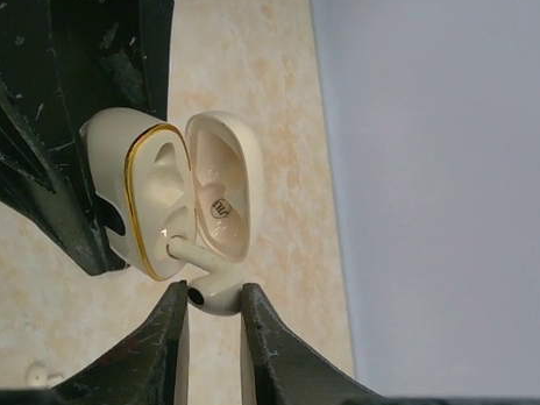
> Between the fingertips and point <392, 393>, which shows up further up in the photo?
The fingertips
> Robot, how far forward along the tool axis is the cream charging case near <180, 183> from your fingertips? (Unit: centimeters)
2.1 cm
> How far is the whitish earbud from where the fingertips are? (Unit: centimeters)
0.9 cm
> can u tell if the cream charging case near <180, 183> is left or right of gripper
Left
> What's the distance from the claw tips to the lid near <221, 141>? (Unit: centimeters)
4.4 cm
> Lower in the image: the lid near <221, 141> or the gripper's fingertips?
The gripper's fingertips
